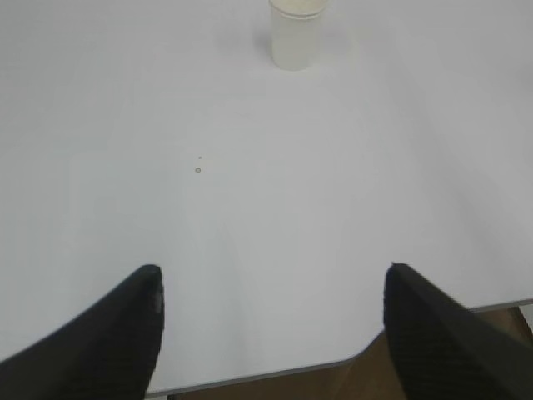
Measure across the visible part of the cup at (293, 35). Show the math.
Physical size ≈ 5.8 cm
Opposite edges: (271, 35), (317, 35)
Apparent size = 317 - 271 = 46 px
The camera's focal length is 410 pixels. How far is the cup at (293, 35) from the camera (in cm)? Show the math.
Distance from the camera = focal length * physical size / apparent size = 410 * 5.8 / 46 = 51.7 cm
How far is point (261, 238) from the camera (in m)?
0.40
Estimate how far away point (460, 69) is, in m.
0.56
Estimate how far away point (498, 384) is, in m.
0.06
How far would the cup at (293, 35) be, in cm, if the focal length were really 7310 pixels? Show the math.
Distance from the camera = focal length * physical size / apparent size = 7310 * 5.8 / 46 = 921.7 cm
